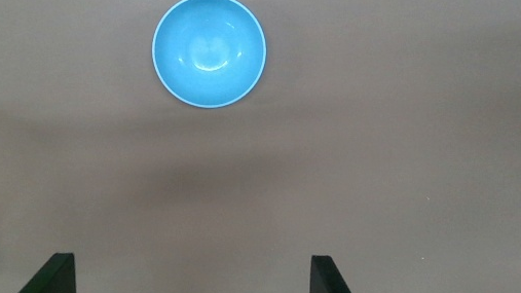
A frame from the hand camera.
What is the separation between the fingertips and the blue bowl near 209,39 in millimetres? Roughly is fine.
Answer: 373 mm
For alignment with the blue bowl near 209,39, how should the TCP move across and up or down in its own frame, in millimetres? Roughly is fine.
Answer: left 4 mm, then up 125 mm
